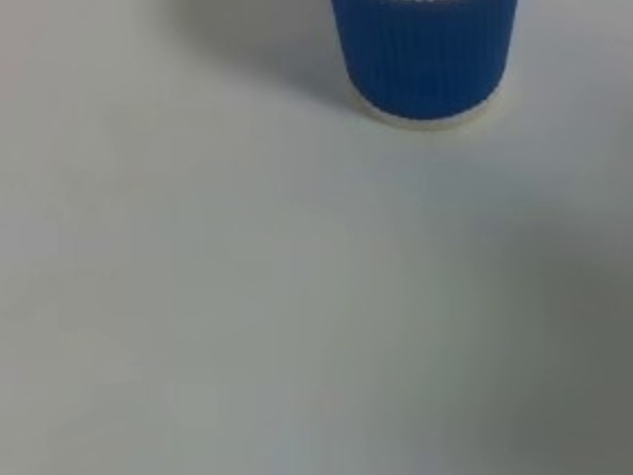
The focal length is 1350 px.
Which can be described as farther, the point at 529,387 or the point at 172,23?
the point at 172,23

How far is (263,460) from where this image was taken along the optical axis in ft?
1.21

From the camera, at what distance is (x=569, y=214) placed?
0.43 m

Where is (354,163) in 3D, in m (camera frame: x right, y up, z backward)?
(0.012, 0.024, -0.446)

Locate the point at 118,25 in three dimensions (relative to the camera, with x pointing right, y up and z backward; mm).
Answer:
(-70, 75, -497)

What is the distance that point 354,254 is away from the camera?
0.42 meters

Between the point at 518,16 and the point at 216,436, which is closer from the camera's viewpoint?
the point at 216,436

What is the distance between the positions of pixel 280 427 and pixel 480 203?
105 mm

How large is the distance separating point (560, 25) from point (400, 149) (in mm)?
86

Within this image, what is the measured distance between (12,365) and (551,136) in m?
0.19

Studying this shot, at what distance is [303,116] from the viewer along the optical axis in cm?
46.2

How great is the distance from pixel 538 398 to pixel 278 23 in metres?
0.19

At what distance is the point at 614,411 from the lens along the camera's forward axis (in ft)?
1.22

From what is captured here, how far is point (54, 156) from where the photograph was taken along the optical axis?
17.88 inches

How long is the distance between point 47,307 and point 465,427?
0.13m

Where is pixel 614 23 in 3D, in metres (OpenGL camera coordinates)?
(0.107, 0.077, -0.488)

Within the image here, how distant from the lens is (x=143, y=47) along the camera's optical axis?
1.605 ft

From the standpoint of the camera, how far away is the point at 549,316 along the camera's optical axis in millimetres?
397

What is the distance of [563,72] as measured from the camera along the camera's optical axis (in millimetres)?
472

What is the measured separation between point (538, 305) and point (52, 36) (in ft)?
0.68

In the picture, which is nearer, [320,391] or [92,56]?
[320,391]
